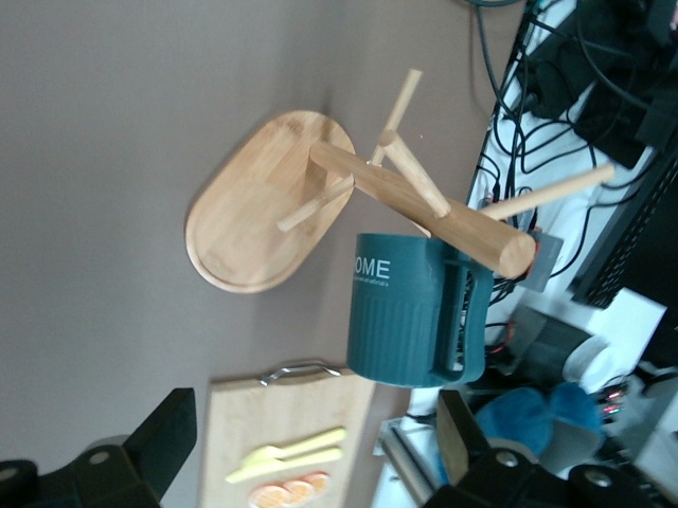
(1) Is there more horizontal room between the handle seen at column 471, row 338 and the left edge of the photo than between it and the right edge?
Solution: yes
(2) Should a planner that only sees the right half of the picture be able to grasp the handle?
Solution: yes
